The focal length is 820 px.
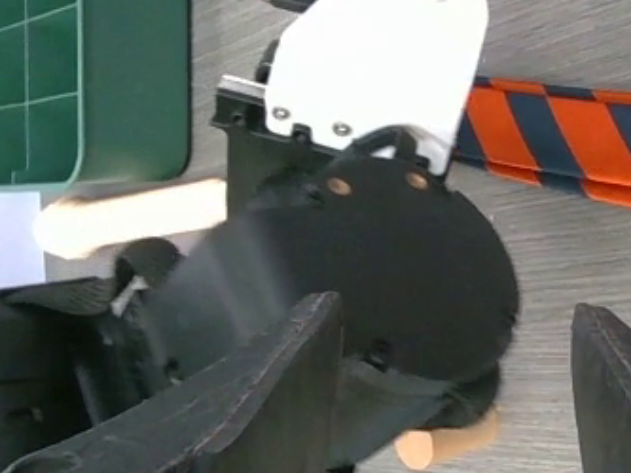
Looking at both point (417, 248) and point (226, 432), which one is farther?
point (417, 248)

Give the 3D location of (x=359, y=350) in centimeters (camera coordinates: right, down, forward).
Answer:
(0.9, 2.2, 15.6)

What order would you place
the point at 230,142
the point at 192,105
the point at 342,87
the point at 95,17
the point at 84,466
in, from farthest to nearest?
the point at 192,105 → the point at 95,17 → the point at 230,142 → the point at 342,87 → the point at 84,466

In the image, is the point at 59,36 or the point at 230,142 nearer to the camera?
the point at 230,142

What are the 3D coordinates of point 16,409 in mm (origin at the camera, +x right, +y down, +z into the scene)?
(-65, 39, 196)

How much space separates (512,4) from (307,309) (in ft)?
0.951

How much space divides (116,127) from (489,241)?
0.409 m

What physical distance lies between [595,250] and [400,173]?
7.97 inches

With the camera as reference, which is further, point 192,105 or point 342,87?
point 192,105

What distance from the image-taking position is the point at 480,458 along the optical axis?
1.344 feet

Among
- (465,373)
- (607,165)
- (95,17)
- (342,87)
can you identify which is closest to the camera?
(465,373)

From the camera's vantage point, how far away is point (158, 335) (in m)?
0.187

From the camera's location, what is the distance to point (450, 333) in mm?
166

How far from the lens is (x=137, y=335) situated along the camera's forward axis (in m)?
0.196

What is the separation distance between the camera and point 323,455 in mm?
137

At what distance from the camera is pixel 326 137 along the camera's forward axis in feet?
0.871

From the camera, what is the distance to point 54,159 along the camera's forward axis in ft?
2.036

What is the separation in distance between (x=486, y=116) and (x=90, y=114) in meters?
0.264

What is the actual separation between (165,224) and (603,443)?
485 mm

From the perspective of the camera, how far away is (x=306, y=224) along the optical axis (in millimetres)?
165

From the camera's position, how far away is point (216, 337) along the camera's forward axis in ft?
0.545

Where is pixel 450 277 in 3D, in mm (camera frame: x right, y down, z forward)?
(29, 9, 175)

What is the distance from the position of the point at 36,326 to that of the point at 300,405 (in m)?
0.113
